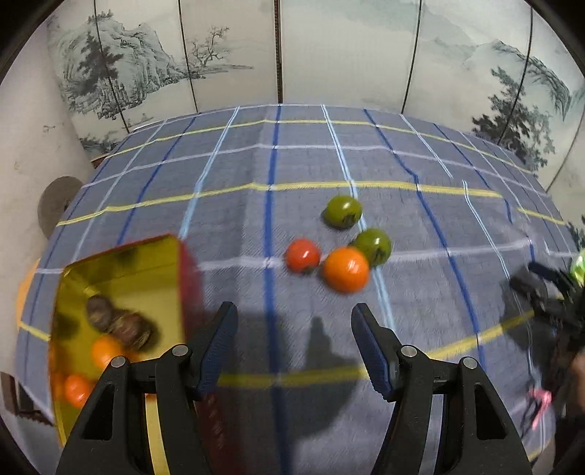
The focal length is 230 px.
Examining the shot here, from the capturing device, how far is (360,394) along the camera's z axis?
0.14 m

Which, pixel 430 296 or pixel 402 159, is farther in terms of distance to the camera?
pixel 402 159

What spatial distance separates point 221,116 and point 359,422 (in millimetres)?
579

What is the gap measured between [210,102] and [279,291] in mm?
1032

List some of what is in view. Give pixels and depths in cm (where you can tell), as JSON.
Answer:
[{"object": "orange fruit", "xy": [346, 269], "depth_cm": 17.3}, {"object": "gold tin", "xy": [120, 270], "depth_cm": 19.0}, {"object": "painted folding screen", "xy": [329, 55], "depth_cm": 56.1}, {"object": "round grey disc", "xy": [55, 204]}, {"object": "red tomato", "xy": [302, 255], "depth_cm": 19.2}, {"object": "blue checked tablecloth", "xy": [421, 167], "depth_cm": 31.7}]

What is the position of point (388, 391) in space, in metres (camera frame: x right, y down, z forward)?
(0.032, 0.049, 0.060)

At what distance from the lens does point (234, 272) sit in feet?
0.68

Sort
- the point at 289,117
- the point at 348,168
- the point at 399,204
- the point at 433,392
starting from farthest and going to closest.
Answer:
1. the point at 289,117
2. the point at 348,168
3. the point at 399,204
4. the point at 433,392

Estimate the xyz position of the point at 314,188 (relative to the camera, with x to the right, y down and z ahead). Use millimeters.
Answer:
(26, -74, 276)

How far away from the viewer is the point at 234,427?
0.13m

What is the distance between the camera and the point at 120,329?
0.15 metres

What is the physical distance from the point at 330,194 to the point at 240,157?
0.16m

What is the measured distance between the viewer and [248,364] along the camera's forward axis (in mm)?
160

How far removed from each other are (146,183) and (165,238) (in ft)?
0.66

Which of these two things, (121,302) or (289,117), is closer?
(121,302)

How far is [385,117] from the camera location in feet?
1.44

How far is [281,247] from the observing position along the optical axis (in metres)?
0.23

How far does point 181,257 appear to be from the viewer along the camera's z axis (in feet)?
0.54
